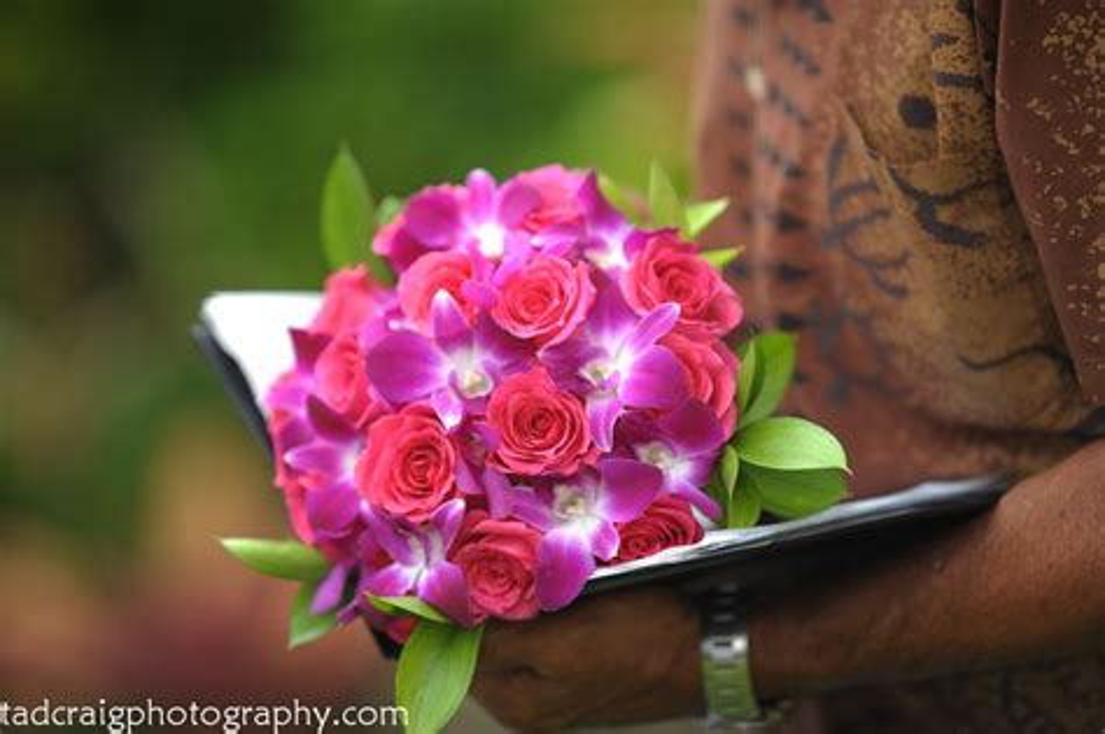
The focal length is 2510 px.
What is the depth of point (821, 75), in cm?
111.5
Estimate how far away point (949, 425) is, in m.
1.093
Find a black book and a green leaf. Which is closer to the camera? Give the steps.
Black book: at (733, 551), depth ≈ 96.7 cm
Green leaf: at (350, 217), depth ≈ 113.0 cm
Compare the depths: 96.7 < 113.0
Answer: black book
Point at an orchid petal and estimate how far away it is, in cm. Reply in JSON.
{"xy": [562, 567], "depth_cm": 96.9}
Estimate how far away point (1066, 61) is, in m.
0.945
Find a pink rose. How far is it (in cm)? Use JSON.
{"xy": [681, 285], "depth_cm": 100.5}
